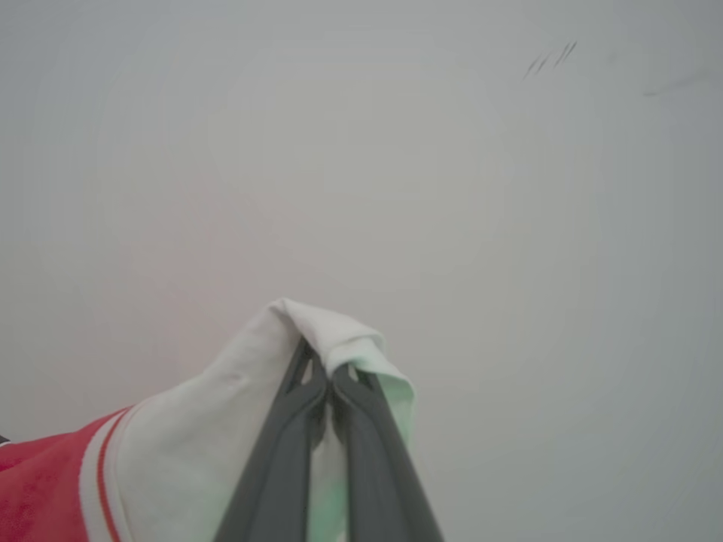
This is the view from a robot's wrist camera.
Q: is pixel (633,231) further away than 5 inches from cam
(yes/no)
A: Yes
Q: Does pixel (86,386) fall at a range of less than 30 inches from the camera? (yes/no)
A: Yes
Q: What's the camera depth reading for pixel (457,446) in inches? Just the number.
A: 13.6
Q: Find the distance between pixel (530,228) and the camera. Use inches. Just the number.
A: 13.3
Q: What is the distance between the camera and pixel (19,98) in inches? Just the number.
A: 13.6
